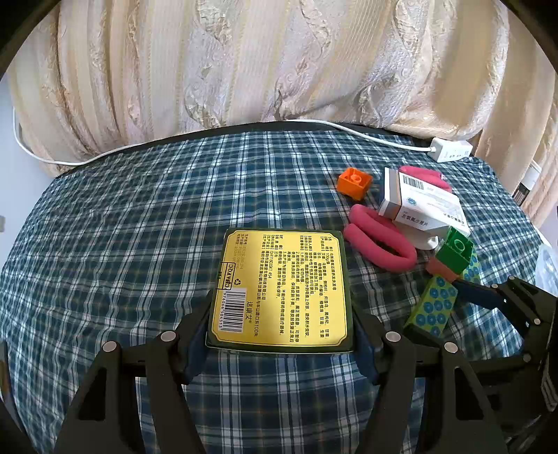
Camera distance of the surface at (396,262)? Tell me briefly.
Relative to the camera, the surface at (396,262) sits at a depth of 16.2 cm.
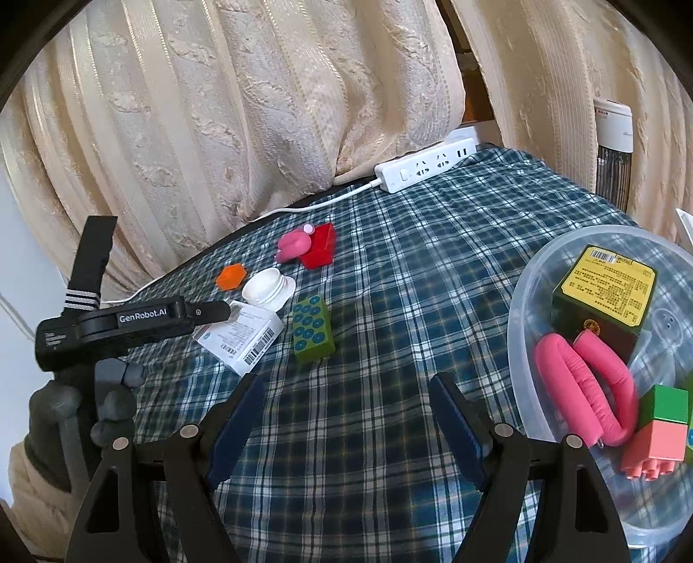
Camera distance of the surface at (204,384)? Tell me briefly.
Relative to the camera, the surface at (204,384) sits at a depth of 23.2 cm.
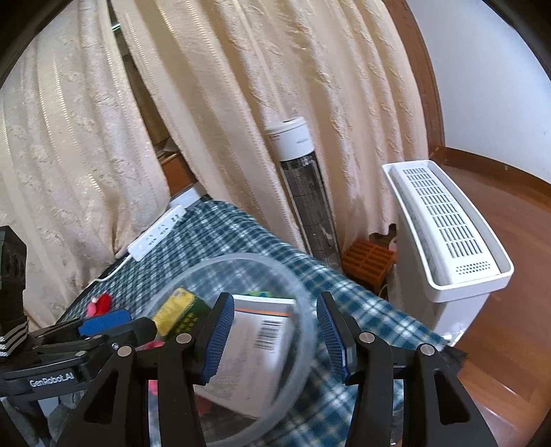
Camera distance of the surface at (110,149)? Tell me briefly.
Relative to the camera, the surface at (110,149) sits at a depth of 32.2 cm.
